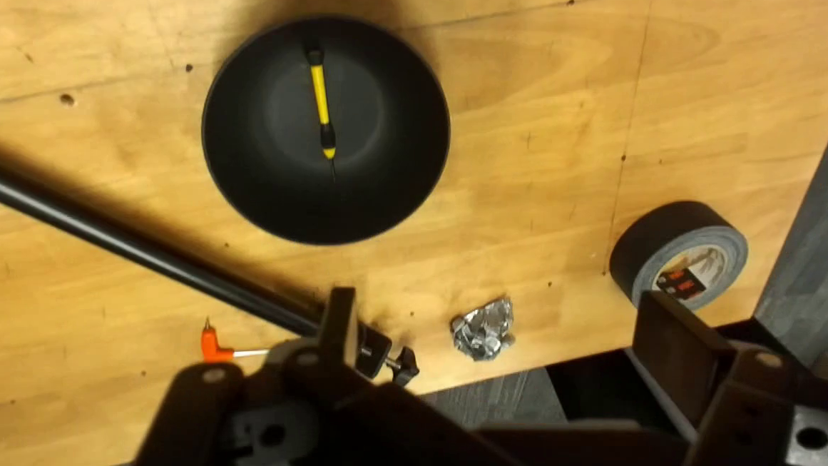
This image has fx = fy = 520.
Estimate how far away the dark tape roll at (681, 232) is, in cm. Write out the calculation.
Real span ≈ 12.0 cm
Edges: (631, 299), (722, 218)
Span in pixels = √((722 − 631)² + (299 − 218)²) = 122 px
Distance = focal length × real span ÷ span in pixels = 520 × 12.0 ÷ 122 = 51.1 cm
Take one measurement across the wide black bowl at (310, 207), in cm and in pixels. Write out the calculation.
Real span ≈ 16.6 cm
Edges: (207, 160), (445, 101)
Span in pixels = √((445 − 207)² + (160 − 101)²) = 245 px
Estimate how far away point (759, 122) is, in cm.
50.8
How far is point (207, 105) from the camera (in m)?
0.33
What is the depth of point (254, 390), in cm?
10.6
